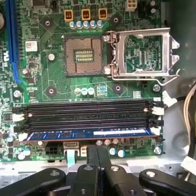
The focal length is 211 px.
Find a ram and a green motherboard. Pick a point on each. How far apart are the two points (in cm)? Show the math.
Ram: at (90, 133), depth ≈ 22.3 cm
Green motherboard: at (44, 72), depth ≈ 23.5 cm
Difference in the image plane ≈ 8.2 cm
Depth difference = 23.5 − 22.3 = 1.2 cm
Total distance = √(difference in the image plane² + depth difference²) = √(8.2² + 1.2²) = 8.3 cm
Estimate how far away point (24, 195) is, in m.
0.09
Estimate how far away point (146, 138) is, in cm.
24.1
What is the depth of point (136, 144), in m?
0.24
